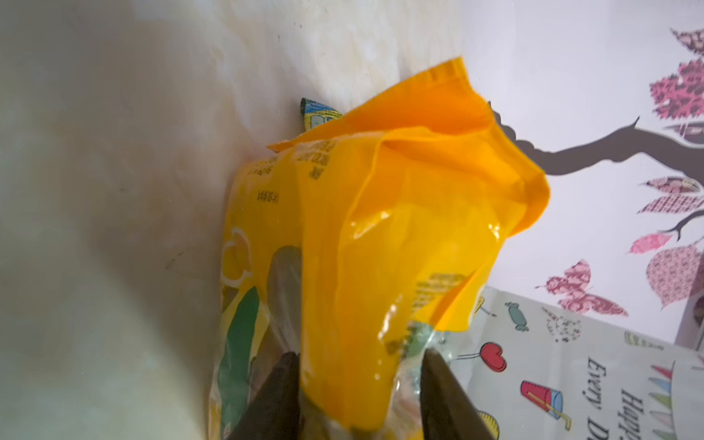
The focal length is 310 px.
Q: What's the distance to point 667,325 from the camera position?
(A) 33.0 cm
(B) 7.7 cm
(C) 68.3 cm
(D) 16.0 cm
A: C
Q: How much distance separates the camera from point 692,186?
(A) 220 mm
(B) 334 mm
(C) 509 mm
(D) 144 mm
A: C
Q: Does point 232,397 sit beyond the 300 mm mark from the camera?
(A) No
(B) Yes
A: A
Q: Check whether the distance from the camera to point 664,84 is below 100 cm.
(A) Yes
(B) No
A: A
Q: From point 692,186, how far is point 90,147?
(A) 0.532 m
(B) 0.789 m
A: B
